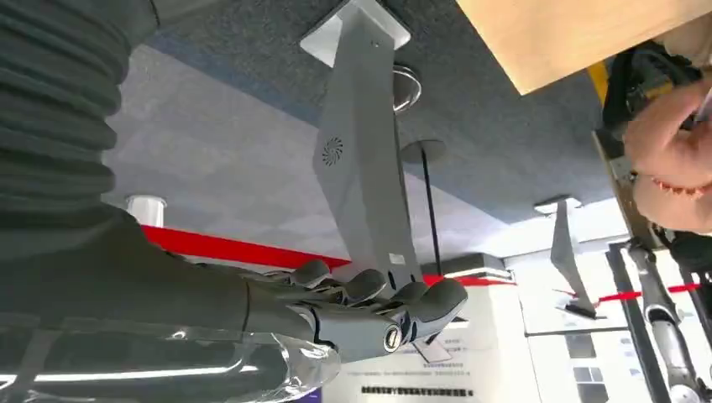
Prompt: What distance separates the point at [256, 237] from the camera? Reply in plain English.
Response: The distance from the camera to the point at [256, 237] is 3420 millimeters.

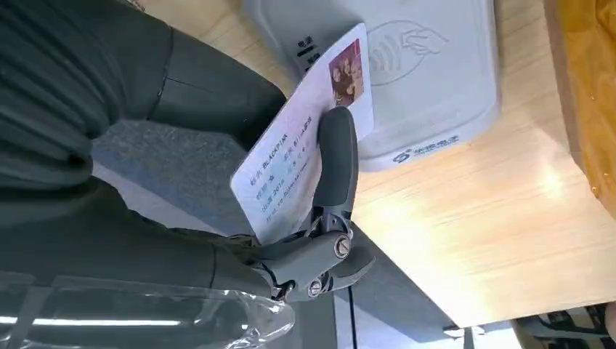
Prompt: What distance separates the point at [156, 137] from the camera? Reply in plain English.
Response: The distance from the camera to the point at [156, 137] is 1165 millimeters.

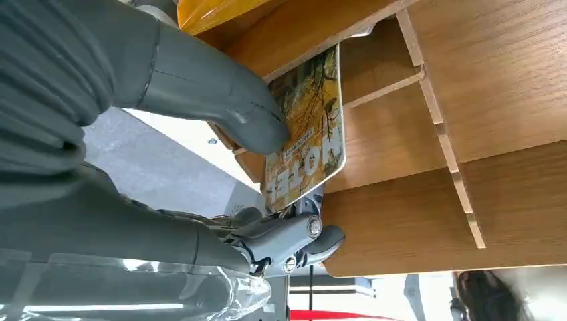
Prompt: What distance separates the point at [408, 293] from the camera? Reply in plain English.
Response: The distance from the camera to the point at [408, 293] is 3115 millimeters.

